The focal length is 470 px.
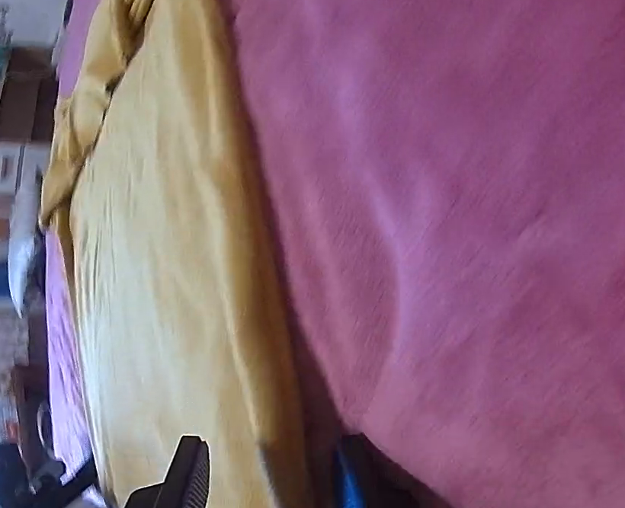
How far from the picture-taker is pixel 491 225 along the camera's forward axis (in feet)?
0.276

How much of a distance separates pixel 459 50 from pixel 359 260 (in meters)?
0.055

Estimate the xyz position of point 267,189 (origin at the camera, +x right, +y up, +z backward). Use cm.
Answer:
(-1.4, 2.1, -14.9)

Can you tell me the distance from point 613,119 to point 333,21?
0.284 ft

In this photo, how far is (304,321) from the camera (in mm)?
130

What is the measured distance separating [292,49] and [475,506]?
137 mm

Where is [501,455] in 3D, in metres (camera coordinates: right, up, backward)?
(0.037, -0.037, -0.078)

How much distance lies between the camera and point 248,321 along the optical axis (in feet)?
0.445

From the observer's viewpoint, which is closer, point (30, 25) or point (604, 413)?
point (604, 413)

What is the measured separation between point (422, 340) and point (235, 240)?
0.240ft

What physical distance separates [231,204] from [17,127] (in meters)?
2.345

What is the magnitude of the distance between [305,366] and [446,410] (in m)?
0.049

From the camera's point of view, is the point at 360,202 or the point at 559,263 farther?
the point at 360,202

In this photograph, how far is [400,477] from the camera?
98 millimetres

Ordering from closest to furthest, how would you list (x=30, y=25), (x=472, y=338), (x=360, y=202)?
(x=472, y=338)
(x=360, y=202)
(x=30, y=25)

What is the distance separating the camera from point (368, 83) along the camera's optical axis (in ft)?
0.369

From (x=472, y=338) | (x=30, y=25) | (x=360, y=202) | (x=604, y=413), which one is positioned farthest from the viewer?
(x=30, y=25)

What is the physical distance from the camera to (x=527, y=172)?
78mm

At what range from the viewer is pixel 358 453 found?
10.6 cm

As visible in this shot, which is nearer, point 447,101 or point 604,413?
point 604,413

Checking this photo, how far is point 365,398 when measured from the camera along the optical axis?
0.109 m

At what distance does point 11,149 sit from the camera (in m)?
1.848

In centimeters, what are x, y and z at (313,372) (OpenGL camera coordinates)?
(0.0, -3.2, -12.6)
